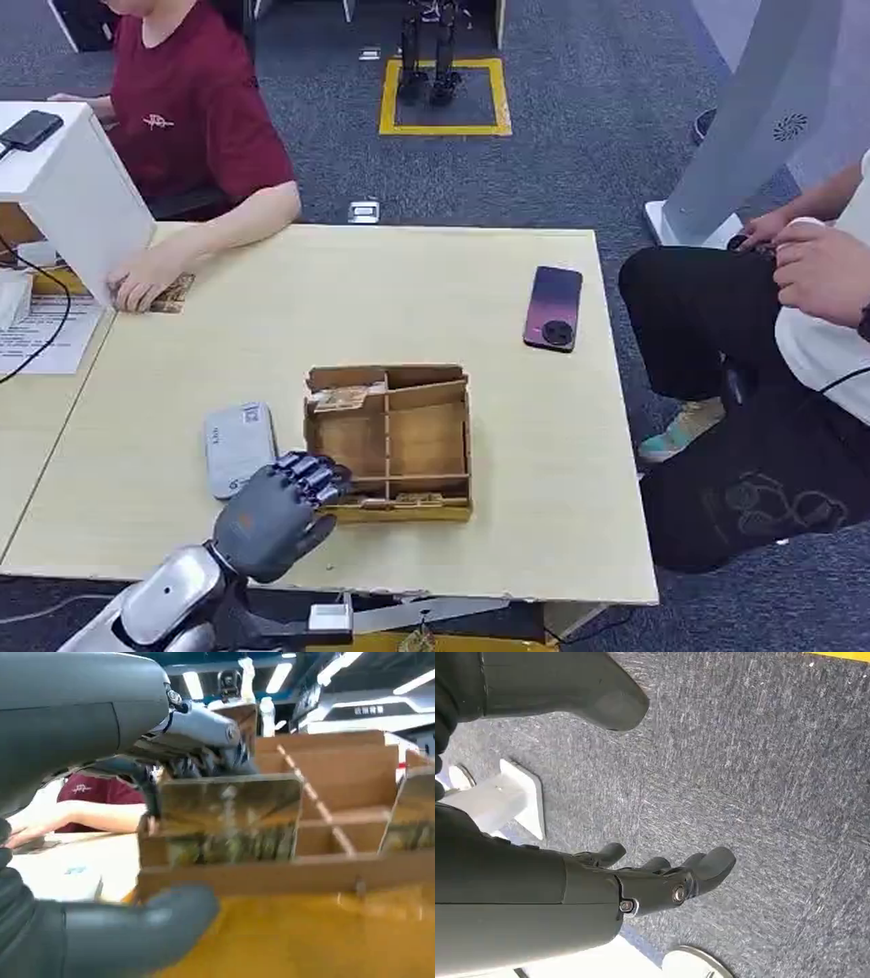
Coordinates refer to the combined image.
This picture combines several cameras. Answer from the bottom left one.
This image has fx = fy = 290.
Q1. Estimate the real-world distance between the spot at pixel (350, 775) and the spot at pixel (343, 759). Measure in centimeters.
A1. Approx. 1.7 cm

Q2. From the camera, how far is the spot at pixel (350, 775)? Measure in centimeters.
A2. Approx. 27.3 cm

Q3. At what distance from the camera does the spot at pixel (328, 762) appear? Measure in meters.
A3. Approx. 0.269 m

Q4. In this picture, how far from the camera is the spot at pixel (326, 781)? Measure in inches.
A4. Approx. 10.7 in

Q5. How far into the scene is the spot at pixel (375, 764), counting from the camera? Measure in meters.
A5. Approx. 0.272 m

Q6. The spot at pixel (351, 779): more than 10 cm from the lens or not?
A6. Yes

